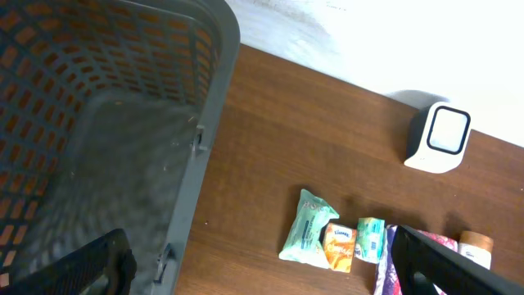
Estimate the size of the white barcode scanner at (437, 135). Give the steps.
True size ~ 14.1 cm
Edges: (429, 171), (446, 102)
Apparent size = sqrt((446 - 429)**2 + (171 - 102)**2) = 71 px
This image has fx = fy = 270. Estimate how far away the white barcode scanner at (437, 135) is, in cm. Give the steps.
Distance from the camera = focal length * true size / apparent size = 270 * 14.1 / 71 = 53.6 cm
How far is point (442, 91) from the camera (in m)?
0.529
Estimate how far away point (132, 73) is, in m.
0.428
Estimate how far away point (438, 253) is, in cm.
7.2
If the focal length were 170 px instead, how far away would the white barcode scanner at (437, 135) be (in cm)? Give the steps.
Distance from the camera = focal length * true size / apparent size = 170 * 14.1 / 71 = 33.8 cm
